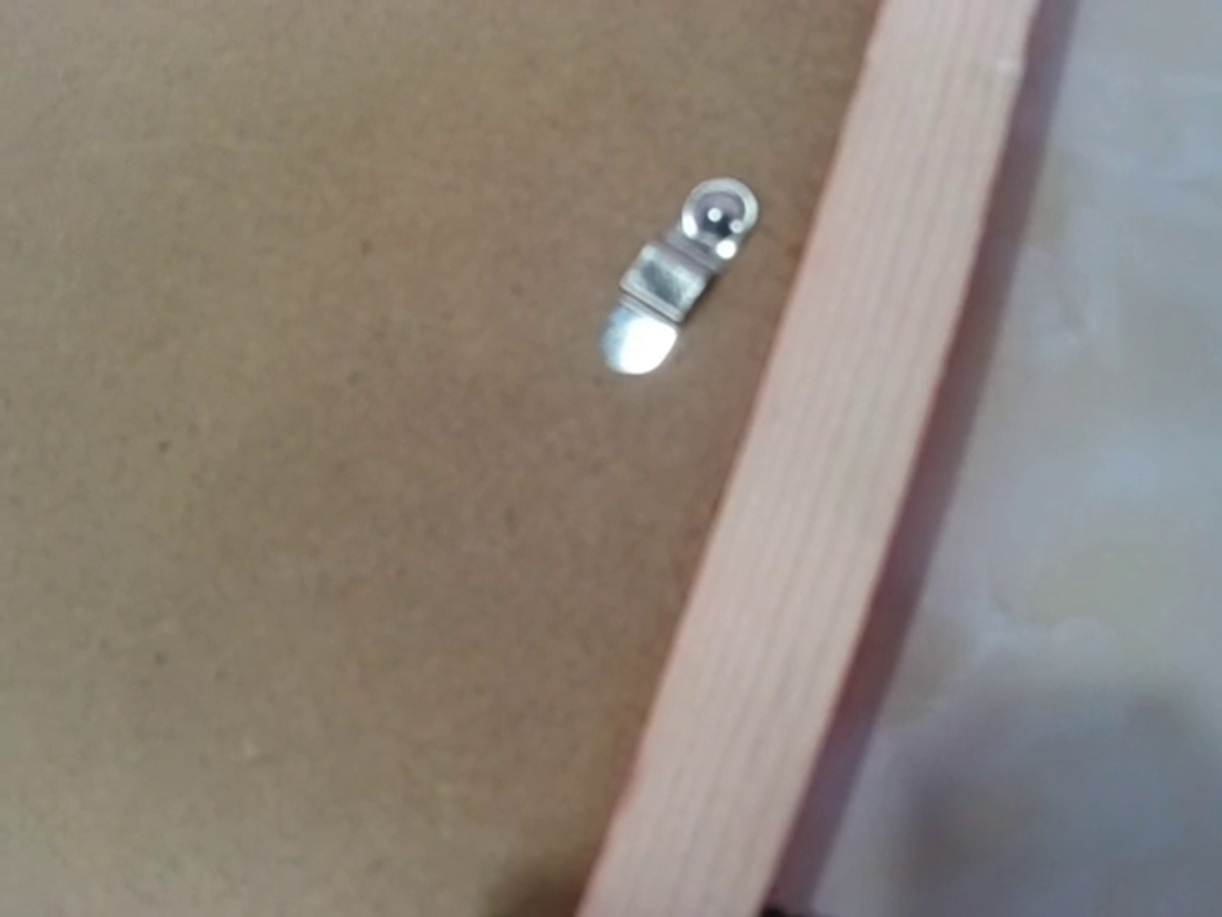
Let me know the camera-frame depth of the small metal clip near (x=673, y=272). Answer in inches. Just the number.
4.2
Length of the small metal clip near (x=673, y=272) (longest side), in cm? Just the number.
2.6
